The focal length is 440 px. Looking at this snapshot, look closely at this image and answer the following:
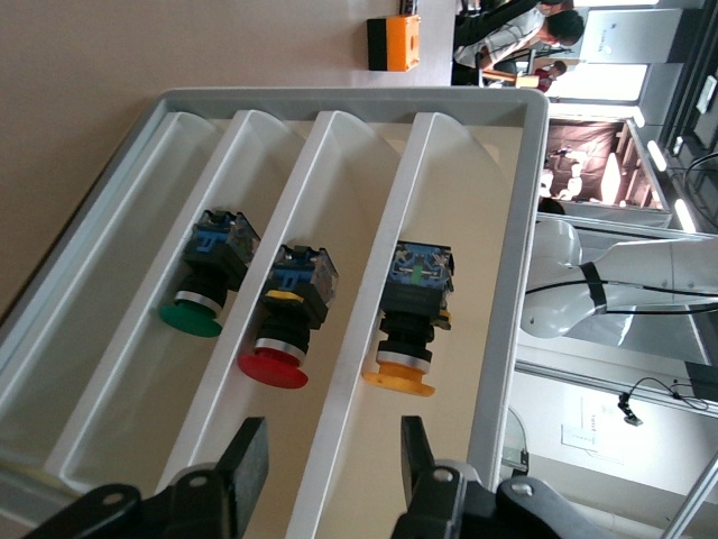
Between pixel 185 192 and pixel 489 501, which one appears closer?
pixel 489 501

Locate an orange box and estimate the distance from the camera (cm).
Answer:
[395, 42], 68.5 cm

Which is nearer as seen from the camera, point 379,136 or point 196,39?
point 379,136

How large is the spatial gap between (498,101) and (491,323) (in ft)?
0.459

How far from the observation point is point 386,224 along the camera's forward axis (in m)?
0.239

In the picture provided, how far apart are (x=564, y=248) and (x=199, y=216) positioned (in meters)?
0.707

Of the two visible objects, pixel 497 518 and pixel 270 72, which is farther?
pixel 270 72

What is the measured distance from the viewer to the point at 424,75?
1.068 meters

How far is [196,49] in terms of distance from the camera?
371 mm

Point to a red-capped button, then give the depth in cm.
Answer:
[282, 326], 24.0 cm

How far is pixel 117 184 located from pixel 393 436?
25.7 centimetres

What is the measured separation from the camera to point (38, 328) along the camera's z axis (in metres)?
0.267

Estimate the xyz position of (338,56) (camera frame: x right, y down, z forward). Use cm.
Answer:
(-3.5, -31.2, 62.0)

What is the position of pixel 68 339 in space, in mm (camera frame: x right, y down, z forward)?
(-188, 42, 276)

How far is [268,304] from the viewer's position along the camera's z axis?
0.243 m

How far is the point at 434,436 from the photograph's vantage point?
211 millimetres

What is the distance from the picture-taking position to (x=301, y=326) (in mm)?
245

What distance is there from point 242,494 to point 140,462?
146mm

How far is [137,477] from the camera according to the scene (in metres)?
0.232
